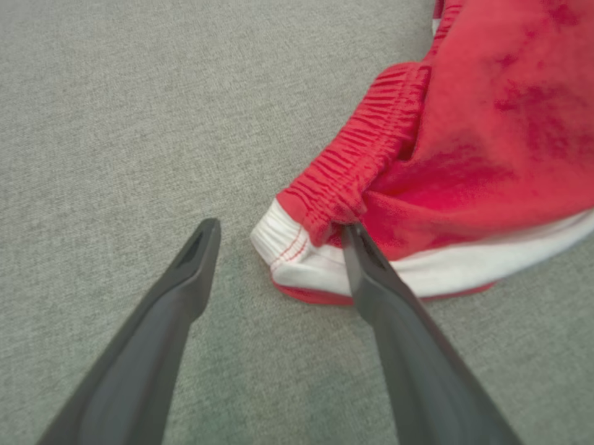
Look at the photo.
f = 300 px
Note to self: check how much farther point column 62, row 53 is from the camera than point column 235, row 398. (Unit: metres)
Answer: 0.069 m
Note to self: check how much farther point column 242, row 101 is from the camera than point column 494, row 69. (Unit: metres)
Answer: 0.056 m
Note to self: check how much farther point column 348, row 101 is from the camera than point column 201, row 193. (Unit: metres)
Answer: 0.026 m
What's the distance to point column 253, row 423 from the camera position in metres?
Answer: 0.099 m
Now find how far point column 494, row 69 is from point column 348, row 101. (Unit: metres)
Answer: 0.070 m
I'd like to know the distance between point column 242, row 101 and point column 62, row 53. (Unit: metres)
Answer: 0.127 m
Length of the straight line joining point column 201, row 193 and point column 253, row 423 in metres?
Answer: 0.088 m
